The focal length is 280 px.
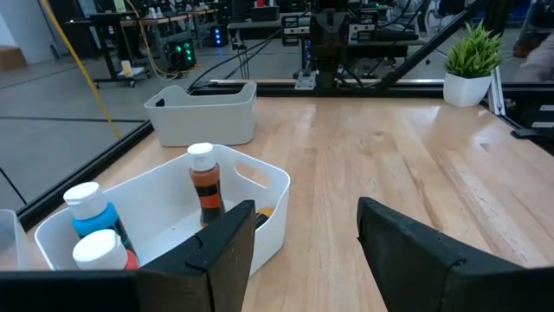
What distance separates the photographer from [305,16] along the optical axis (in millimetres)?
531

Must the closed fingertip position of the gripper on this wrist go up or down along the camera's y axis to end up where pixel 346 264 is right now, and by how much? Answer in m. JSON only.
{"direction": "down", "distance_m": 0.088}

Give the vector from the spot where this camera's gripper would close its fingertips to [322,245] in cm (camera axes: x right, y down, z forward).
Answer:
(3.7, 7.6, 19.9)

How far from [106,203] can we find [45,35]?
21.471 feet

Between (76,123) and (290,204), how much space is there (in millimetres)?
3396

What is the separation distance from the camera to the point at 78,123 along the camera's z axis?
294.7 centimetres

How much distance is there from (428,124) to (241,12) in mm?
951

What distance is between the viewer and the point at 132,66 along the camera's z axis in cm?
430.6

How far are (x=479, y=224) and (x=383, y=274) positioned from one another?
0.314m

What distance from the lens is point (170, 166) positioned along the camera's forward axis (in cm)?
31.9

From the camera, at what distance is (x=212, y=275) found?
60mm

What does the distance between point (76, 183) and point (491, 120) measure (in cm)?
77.1

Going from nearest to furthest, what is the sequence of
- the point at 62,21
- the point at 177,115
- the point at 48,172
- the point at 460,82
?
1. the point at 177,115
2. the point at 460,82
3. the point at 48,172
4. the point at 62,21

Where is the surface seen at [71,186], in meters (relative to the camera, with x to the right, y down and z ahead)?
(-0.309, 0.041, 0.413)

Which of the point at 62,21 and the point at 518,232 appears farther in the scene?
the point at 62,21

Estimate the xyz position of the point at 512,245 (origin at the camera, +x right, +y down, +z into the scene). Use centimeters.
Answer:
(24.8, 9.2, 29.5)

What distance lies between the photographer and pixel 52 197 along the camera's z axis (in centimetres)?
38.4

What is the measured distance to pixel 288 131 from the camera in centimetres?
56.7

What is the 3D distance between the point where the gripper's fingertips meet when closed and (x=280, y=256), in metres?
0.206

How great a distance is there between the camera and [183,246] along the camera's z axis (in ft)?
0.226

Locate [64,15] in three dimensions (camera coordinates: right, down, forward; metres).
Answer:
(-3.014, -2.019, 3.894)

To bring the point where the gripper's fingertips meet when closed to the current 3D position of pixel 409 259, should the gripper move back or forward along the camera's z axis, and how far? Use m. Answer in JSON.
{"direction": "back", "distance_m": 0.038}

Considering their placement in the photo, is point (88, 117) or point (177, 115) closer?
point (177, 115)

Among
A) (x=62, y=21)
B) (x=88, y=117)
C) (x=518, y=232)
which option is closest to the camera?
(x=518, y=232)

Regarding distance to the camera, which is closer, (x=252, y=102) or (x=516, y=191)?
(x=516, y=191)

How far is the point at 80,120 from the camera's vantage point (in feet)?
9.914

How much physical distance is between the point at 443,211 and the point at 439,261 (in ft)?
1.097
